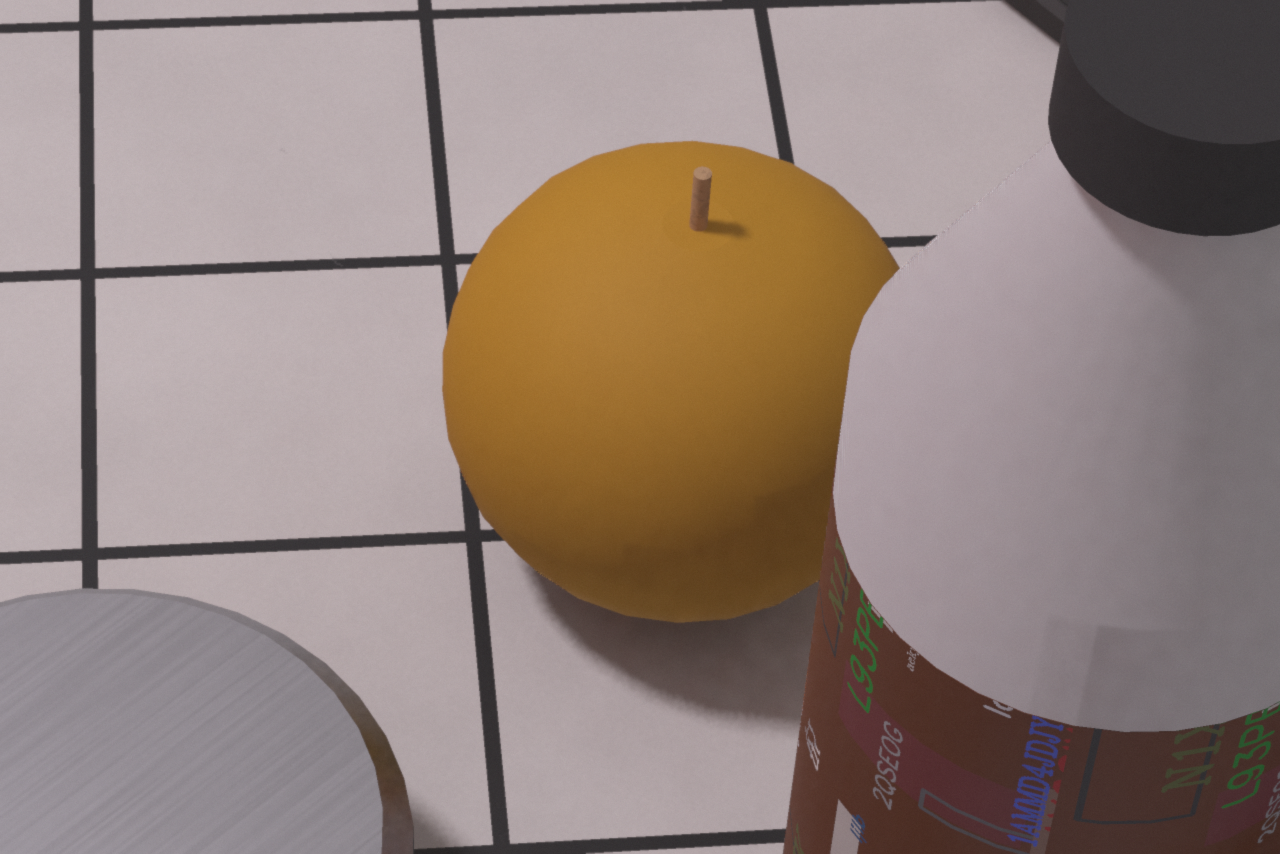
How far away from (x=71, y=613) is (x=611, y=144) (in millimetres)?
152

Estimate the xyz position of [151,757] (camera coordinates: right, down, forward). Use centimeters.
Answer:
(-6.4, 4.3, 49.7)

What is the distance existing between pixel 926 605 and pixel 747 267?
0.115 metres

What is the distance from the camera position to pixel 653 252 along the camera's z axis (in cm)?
52.1

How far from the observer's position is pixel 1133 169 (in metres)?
0.376

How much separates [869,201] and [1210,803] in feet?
0.682

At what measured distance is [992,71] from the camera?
2.101ft

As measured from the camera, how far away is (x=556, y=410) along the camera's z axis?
1.703 feet

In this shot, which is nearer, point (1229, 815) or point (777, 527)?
point (1229, 815)

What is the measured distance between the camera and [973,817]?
0.434m

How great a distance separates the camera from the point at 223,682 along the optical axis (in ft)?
1.659

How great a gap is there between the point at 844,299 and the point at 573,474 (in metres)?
0.045

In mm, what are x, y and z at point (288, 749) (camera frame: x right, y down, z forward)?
(-46, 42, 499)

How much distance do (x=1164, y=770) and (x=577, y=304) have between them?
0.131 m

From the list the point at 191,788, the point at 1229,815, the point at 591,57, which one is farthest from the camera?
the point at 591,57

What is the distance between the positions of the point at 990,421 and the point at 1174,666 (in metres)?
0.034

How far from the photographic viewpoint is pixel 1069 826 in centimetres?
42.9

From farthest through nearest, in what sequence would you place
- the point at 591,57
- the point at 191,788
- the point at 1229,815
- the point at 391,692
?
the point at 591,57, the point at 391,692, the point at 191,788, the point at 1229,815

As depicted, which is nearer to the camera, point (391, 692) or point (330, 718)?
point (330, 718)

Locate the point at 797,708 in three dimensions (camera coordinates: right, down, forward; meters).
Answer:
(0.023, 0.041, 0.551)

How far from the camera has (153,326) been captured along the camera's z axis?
1.947ft

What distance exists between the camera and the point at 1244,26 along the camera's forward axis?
381mm
